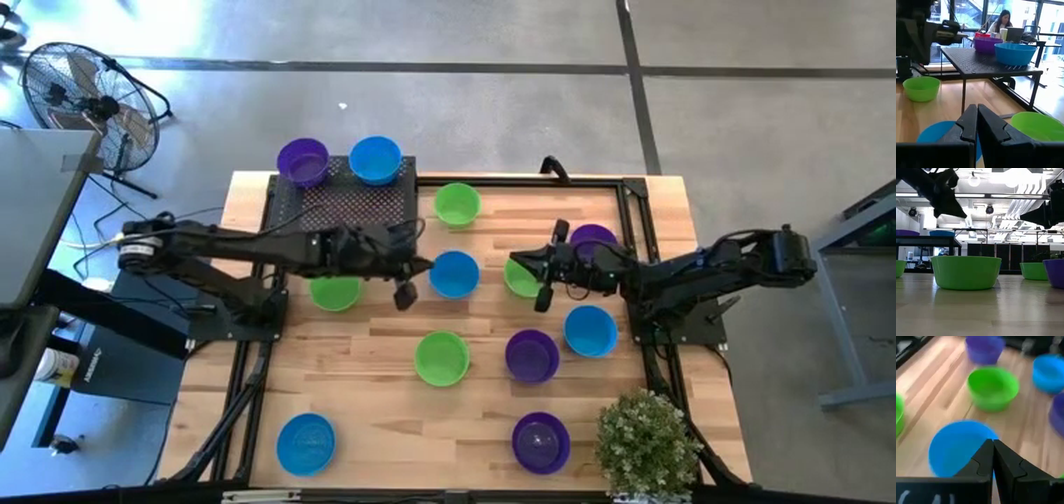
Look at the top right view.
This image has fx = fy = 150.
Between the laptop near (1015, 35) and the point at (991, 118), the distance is 8.5 feet.
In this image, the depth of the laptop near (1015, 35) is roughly 8.2 feet.
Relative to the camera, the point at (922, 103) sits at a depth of 1.5 feet.
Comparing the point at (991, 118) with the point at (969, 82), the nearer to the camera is the point at (991, 118).
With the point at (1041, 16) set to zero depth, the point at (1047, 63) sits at 2.1 feet.
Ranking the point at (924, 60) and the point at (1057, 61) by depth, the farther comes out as the point at (1057, 61).
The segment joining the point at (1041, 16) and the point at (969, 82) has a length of 14.0 feet.
